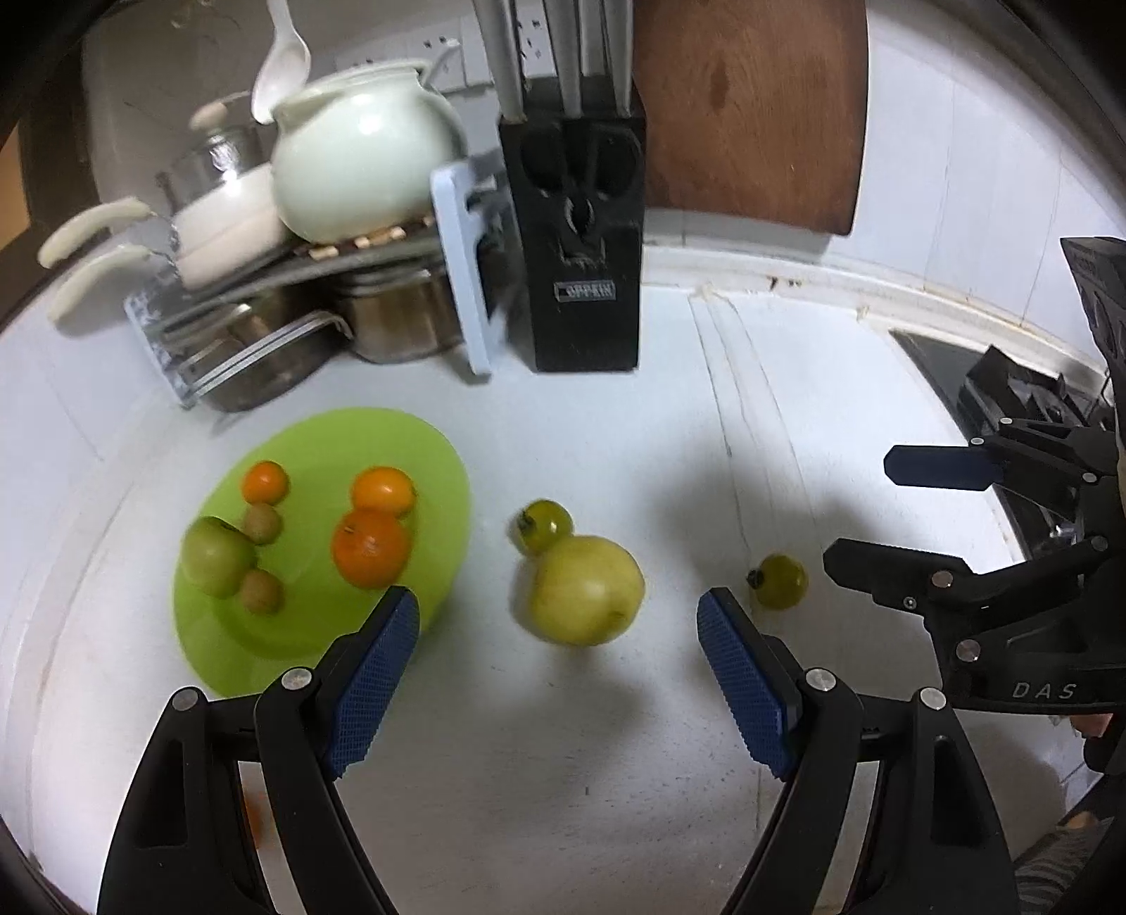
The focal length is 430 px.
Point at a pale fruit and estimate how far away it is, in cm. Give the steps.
Location: (588, 589)
Opposite edges: (577, 644), (599, 537)
Size in pixels = √((599 - 577)² + (644 - 537)²) = 109 px
Real size ≈ 4.6 cm
Distance from the camera = focal length · real size / size in pixels = 430 · 4.6 / 109 = 18.1 cm
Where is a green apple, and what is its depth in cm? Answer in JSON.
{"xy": [217, 554], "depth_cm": 19.0}
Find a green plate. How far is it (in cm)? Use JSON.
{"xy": [236, 650], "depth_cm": 17.9}
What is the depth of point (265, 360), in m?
0.323
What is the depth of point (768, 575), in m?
0.184
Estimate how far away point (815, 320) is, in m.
0.387
